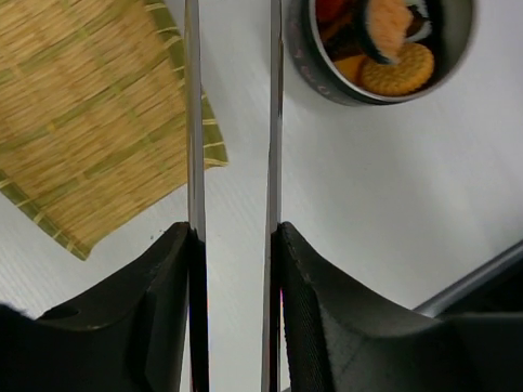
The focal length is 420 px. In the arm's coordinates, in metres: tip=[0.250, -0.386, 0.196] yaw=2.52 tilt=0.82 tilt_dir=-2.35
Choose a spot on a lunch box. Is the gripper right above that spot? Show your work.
Lunch box: at (387, 10)
Where the gripper would land: (197, 188)
Gap right in the image: about 0.119 m
Gap up in the image: about 0.119 m
Image right, in the arm's axes = (cos(yaw), sin(yaw)) = (cos(2.52), sin(2.52)) = (-0.813, 0.582)
Image up, in the arm's axes = (-sin(yaw), cos(yaw)) = (-0.582, -0.813)
Move = gap right * image right + gap up * image up = 0.119 * (-0.813, 0.582) + 0.119 * (-0.582, -0.813) = (-0.166, -0.027) m
Goal = tip + move = (0.250, -0.386) + (-0.166, -0.027) = (0.084, -0.413) m
Length of the move = sqrt((-0.166)^2 + (-0.027)^2) = 0.168 m
Lined up (within 0.02 m)? 0.168 >= 0.02, so no
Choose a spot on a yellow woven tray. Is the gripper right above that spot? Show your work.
Yellow woven tray: at (40, 59)
Where the gripper would land: (197, 188)
Gap right in the image: about -0.111 m
Gap up in the image: about 0.094 m
Image right, in the arm's axes = (cos(yaw), sin(yaw)) = (cos(2.52), sin(2.52)) = (-0.813, 0.582)
Image up, in the arm's axes = (-sin(yaw), cos(yaw)) = (-0.582, -0.813)
Move = gap right * image right + gap up * image up = -0.111 * (-0.813, 0.582) + 0.094 * (-0.582, -0.813) = (0.036, -0.141) m
Goal = tip + move = (0.250, -0.386) + (0.036, -0.141) = (0.286, -0.527) m
Length of the move = sqrt(0.036^2 + (-0.141)^2) = 0.146 m
Lined up (within 0.02 m)? 0.146 >= 0.02, so no
